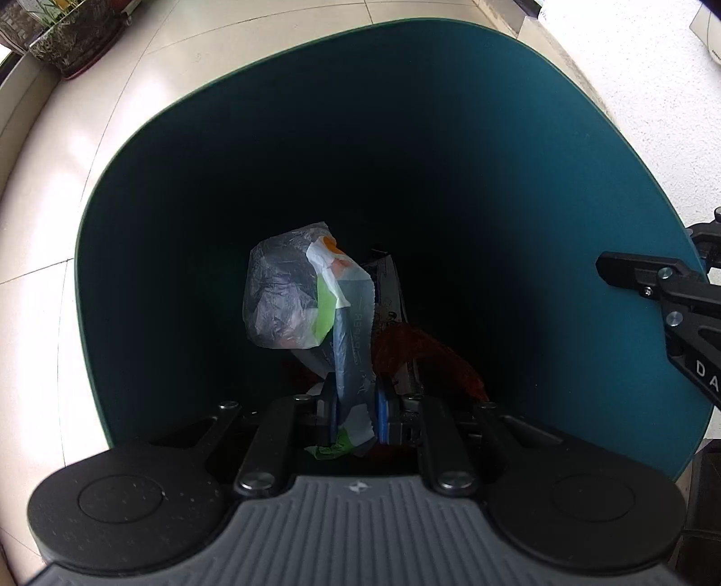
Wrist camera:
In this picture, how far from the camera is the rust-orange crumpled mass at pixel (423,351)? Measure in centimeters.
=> 26.7 centimeters
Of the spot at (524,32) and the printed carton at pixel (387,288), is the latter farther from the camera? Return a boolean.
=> false
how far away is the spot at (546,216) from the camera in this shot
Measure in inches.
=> 6.0 inches
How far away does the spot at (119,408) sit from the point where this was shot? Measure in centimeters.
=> 9.2 centimeters
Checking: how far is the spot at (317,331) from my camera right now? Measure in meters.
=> 0.124 meters
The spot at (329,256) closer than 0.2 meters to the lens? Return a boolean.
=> true
